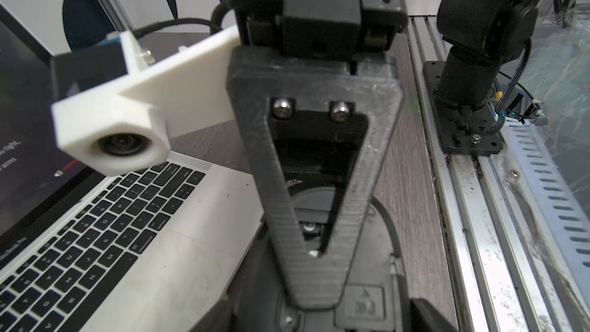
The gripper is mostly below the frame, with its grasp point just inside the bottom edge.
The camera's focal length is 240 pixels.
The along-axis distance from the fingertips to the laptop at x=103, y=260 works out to 10.6 cm.
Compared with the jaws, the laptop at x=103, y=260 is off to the left.
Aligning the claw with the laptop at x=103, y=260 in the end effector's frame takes 20.2 cm to the left and 7.8 cm down.
